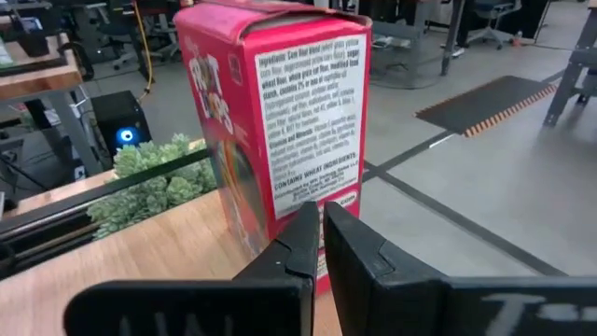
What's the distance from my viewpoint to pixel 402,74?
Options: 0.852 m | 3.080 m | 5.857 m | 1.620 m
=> 3.080 m
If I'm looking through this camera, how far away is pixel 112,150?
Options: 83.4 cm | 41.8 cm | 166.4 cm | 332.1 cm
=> 166.4 cm
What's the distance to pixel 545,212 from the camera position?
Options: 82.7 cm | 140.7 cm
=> 140.7 cm
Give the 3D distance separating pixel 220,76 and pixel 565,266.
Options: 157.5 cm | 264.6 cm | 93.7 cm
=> 157.5 cm
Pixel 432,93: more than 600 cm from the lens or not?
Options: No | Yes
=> No
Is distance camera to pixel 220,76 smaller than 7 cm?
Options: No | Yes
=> No
